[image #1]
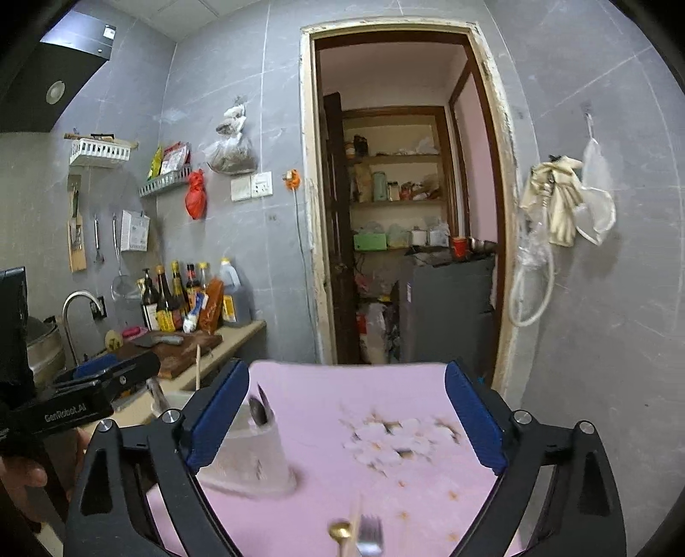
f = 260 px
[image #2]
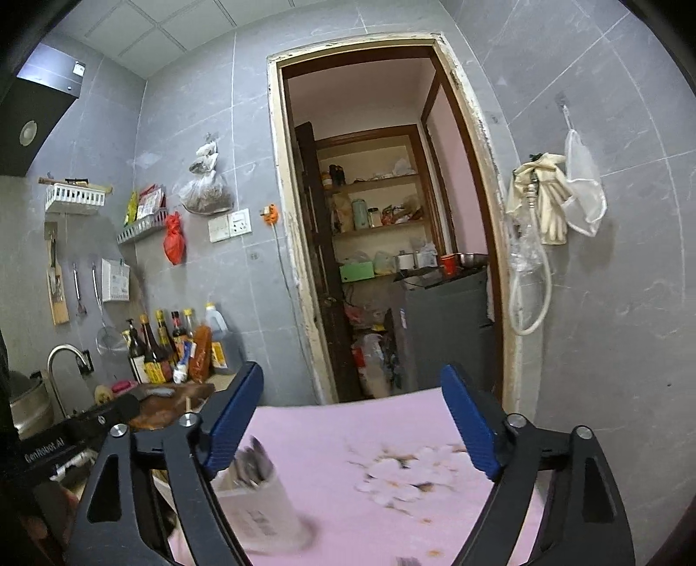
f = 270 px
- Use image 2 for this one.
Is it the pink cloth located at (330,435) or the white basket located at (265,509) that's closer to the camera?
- Of the pink cloth located at (330,435) and the white basket located at (265,509), the camera is closer to the white basket.
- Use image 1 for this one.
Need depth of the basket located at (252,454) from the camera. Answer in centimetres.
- The basket located at (252,454) appears at a camera distance of 24.1 cm.
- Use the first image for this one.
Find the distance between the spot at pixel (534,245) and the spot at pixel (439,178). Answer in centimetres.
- Going straight from the spot at pixel (534,245) to the spot at pixel (439,178) covers 158.1 cm.
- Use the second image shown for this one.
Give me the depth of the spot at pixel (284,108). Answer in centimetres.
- The camera depth at the spot at pixel (284,108) is 83.1 cm.
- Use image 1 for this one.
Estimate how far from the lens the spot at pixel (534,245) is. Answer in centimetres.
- In camera coordinates, the spot at pixel (534,245) has a depth of 63.3 cm.
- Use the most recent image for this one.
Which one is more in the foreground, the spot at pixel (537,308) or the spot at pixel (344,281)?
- Of the spot at pixel (537,308) and the spot at pixel (344,281), nearest the camera position is the spot at pixel (537,308).
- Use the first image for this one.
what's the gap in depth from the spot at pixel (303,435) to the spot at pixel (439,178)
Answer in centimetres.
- Relative to the camera, the spot at pixel (439,178) is deeper than the spot at pixel (303,435) by 159.3 cm.
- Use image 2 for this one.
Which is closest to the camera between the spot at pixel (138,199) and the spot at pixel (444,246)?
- In the depth comparison of the spot at pixel (138,199) and the spot at pixel (444,246), the closer one is the spot at pixel (138,199).
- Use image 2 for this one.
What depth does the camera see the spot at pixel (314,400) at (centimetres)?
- The spot at pixel (314,400) sits 92.3 cm from the camera.
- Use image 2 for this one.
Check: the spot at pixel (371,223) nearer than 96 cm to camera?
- no
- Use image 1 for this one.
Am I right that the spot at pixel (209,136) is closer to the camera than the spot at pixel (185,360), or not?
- no
